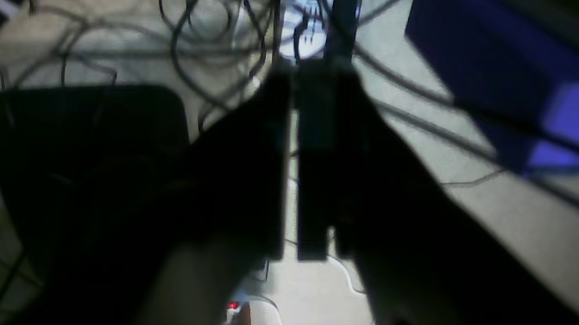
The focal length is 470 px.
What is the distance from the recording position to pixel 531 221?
1.16 m

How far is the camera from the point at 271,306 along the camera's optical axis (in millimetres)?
1225

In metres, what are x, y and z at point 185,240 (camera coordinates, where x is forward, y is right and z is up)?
(0.070, -0.015, -0.011)

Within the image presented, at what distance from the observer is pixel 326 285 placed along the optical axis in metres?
1.21

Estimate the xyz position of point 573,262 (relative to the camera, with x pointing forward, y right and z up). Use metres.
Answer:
(1.288, 0.787, -0.276)

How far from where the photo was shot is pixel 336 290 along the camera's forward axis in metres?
1.22

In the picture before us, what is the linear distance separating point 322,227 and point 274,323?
123.5cm

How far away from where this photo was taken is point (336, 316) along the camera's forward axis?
4.220ft

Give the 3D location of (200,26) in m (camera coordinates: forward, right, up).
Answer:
(0.669, -0.128, 0.198)

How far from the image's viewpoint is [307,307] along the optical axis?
1.25 meters

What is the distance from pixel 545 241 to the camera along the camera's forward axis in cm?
121.5

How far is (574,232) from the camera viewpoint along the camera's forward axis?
1.20m

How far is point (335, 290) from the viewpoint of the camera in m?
1.22
